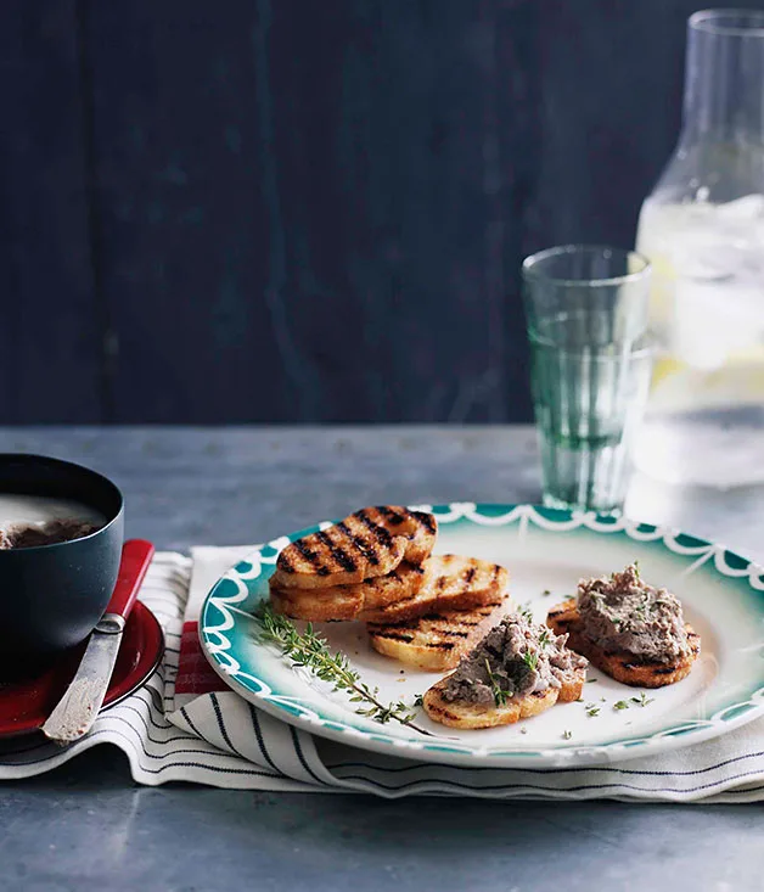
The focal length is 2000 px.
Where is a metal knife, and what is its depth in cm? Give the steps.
Pixel: (101, 651)
Endpoints: (62, 744), (145, 542)
Size in the image = sqrt((145 - 62)^2 + (744 - 542)^2) = 218 px
Physical size ≈ 9.3 cm
Distance from the camera = focal length * physical size / size in the image = 2000 * 9.3 / 218 = 85.3 cm
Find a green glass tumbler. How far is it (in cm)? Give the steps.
Pixel: (588, 369)
Endpoints: (588, 245), (588, 510)
Size in the image = 510 - 245 = 265 px
Physical size ≈ 14.5 cm
Distance from the camera = focal length * physical size / size in the image = 2000 * 14.5 / 265 = 109.4 cm
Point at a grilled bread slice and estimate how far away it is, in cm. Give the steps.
Pixel: (357, 548)
Endpoints: (274, 574), (436, 523)
Size in the image = sqrt((436 - 274)^2 + (574 - 523)^2) = 170 px
Physical size ≈ 7.8 cm
Distance from the camera = focal length * physical size / size in the image = 2000 * 7.8 / 170 = 91.8 cm
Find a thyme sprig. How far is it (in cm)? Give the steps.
Pixel: (331, 668)
Endpoints: (256, 612), (436, 736)
Size in the image = sqrt((436 - 256)^2 + (736 - 612)^2) = 219 px
Physical size ≈ 9.5 cm
Distance from the camera = focal length * physical size / size in the image = 2000 * 9.5 / 219 = 86.8 cm
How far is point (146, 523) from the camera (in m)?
1.107
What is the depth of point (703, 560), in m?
0.958
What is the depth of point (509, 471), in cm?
119.2
